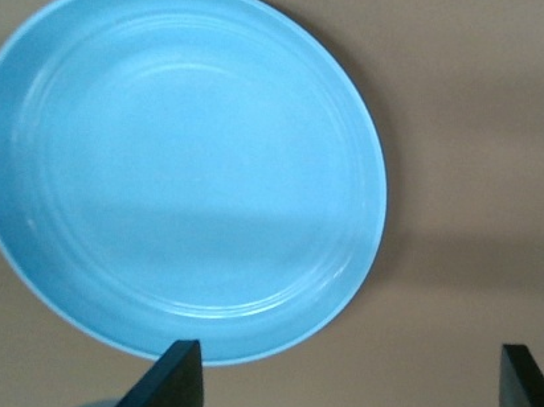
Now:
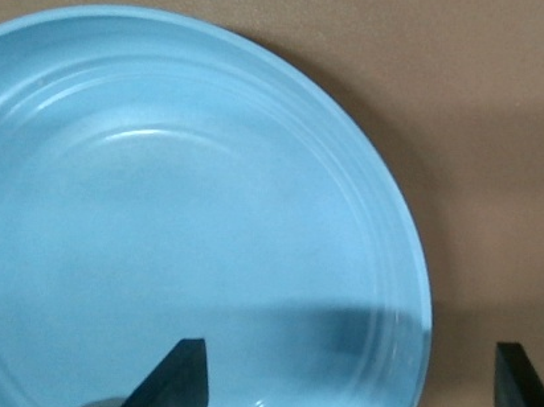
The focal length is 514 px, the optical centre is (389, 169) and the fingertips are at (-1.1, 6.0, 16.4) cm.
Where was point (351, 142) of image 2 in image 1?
[341, 85]
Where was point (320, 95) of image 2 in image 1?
[320, 49]
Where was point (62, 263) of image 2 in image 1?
[120, 156]
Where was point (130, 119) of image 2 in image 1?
[178, 55]
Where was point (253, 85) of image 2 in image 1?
[273, 39]
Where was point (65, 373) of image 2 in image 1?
[118, 236]
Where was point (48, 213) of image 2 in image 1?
[111, 119]
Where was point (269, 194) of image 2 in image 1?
[277, 117]
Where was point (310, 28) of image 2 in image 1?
[315, 0]
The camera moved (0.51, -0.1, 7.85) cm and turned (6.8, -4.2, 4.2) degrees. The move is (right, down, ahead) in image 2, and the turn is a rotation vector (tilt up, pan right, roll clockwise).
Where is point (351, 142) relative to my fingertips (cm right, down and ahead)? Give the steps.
Same point in image 1: (341, 85)
Lens distortion: small
With the camera's turn undone = (341, 85) rotated by (-6.8, 4.2, -4.2) degrees = (375, 149)
Disparity in x = 375 - 351 = 24 px
Pixels from centre = 375 - 389 = -14 px
Depth = (focal length × move right - pixels from centre × move ahead) / disparity = (514 × 0.51 - (-14) × 7.85) / 24 = (262.14 - (-109.9)) / 24 = 372.04 / 24 = 15.5 cm
Right of the camera = (x - centre x) × depth / focal length = (351 - 389) × 15.5 / 514 = -1.1 cm
Down from the camera = (y - centre y) × depth / focal length = (142 - 169) × 15.5 / 514 = -0.8 cm
Offset = (right, down, depth) - fingertips = (-1.1, -0.8, 15.5) - (-1.1, 6.0, 16.4) = (0.0, -6.8, -0.9) cm
Would closing now pinch that exact spot? no
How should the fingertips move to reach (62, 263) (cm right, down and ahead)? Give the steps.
Same point in image 1: (120, 156)
Lens distortion: small
With the camera's turn undone = (120, 156) rotated by (-6.8, 4.2, -4.2) degrees = (167, 234)
Disparity in x = 167 - 62 = 105 px
Pixels from centre = 167 - 389 = -222 px
Depth = (focal length × move right - pixels from centre × move ahead) / disparity = (514 × 0.51 - (-222) × 7.85) / 105 = (262.14 - (-1742.7)) / 105 = 2004.84 / 105 = 19.1 cm
Right of the camera = (x - centre x) × depth / focal length = (62 - 389) × 19.1 / 514 = -12.2 cm
Down from the camera = (y - centre y) × depth / focal length = (263 - 169) × 19.1 / 514 = 3.5 cm
Offset = (right, down, depth) - fingertips = (-12.2, 3.5, 19.1) - (-1.1, 6.0, 16.4) = (-11.1, -2.5, 2.7) cm
Would closing now pinch that exact spot? no
